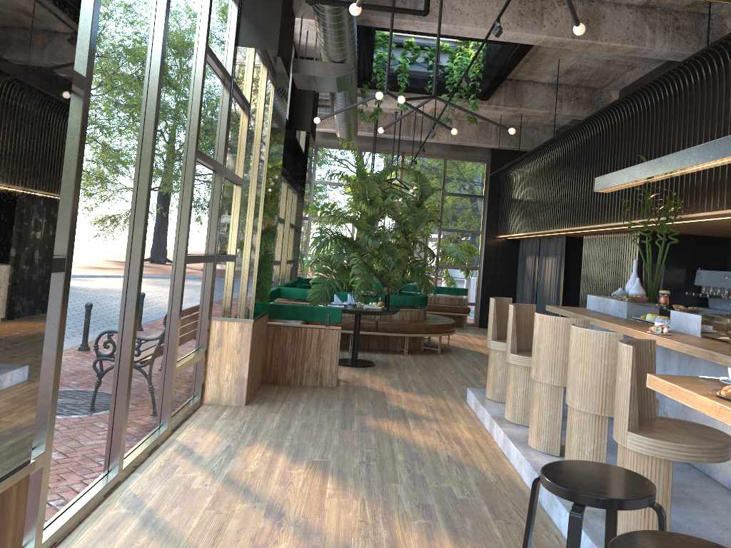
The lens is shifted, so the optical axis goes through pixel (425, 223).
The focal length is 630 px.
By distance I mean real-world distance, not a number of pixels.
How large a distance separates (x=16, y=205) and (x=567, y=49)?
7.97 meters

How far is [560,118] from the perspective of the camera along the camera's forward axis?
12.7 meters

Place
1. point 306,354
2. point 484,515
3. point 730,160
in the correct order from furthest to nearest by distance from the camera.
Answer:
point 306,354
point 730,160
point 484,515

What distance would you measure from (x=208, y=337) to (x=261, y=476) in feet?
6.61

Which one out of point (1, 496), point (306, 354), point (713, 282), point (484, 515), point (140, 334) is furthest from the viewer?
point (713, 282)

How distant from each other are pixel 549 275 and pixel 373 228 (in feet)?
11.1

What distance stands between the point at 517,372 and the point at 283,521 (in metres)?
2.46

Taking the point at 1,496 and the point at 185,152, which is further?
the point at 185,152

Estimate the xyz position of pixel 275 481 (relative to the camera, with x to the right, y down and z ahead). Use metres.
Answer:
(-0.94, 1.61, 3.95)

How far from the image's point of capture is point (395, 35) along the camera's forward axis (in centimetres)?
1027

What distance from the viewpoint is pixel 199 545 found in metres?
3.05

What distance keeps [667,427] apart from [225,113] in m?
4.47

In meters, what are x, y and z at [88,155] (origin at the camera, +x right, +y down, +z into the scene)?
(-1.64, -0.33, 3.08)

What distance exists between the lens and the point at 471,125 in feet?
44.6

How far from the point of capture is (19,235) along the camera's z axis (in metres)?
1.69

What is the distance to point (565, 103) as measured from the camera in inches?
407

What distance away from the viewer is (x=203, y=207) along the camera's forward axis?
5382 millimetres

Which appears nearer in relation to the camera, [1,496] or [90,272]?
[1,496]

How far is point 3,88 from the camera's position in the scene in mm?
1565

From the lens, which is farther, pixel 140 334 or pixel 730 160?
pixel 730 160

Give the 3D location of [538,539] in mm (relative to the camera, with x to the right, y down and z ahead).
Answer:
(607, 1699, 3401)

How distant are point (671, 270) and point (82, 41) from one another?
23.8 feet

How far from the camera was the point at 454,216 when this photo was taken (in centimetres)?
1435
